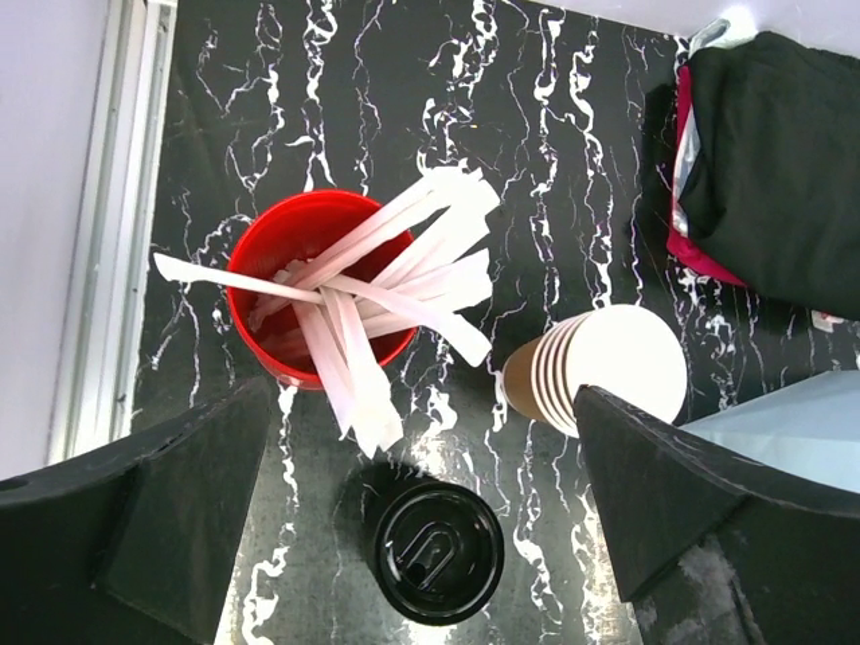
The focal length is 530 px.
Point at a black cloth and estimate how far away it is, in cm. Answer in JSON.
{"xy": [771, 191], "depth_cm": 50.2}
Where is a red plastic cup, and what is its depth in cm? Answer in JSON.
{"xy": [303, 225], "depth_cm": 33.2}
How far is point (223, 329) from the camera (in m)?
0.407
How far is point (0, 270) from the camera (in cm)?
32.9
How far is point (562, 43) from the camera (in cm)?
52.7
